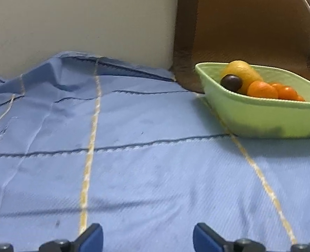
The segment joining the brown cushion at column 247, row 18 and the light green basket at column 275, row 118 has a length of 323 millimetres.
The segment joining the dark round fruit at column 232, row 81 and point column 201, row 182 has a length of 168 millimetres.
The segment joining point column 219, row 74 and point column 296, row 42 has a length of 305 millimetres.
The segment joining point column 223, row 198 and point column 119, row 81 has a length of 302 millimetres.
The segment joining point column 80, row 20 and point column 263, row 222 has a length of 456 millimetres.
